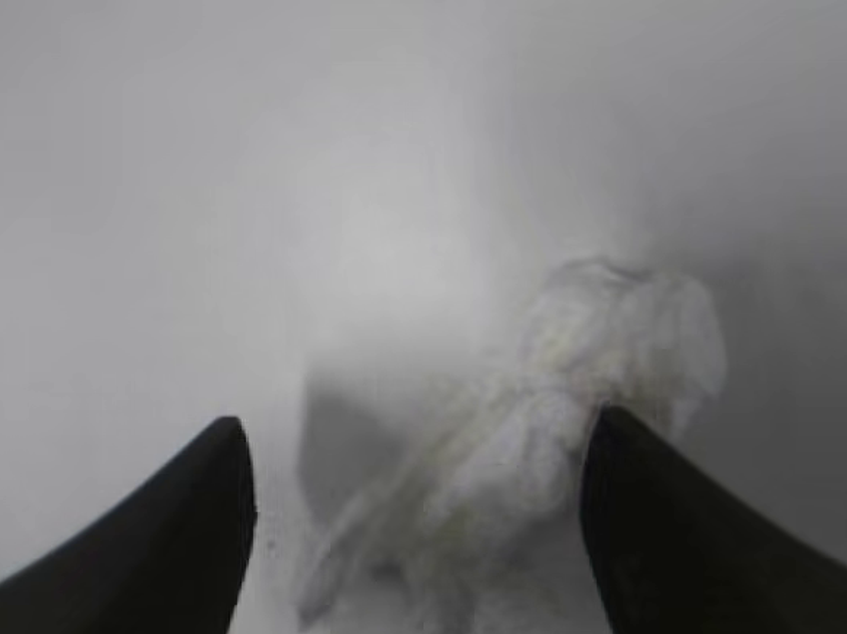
**How much left-right adjustment before the fingers are lined up with the wad at (540,435)?**
Right 0.8 in.

**What is the distance between the camera and the wad at (540,435)?**
4.7 in.

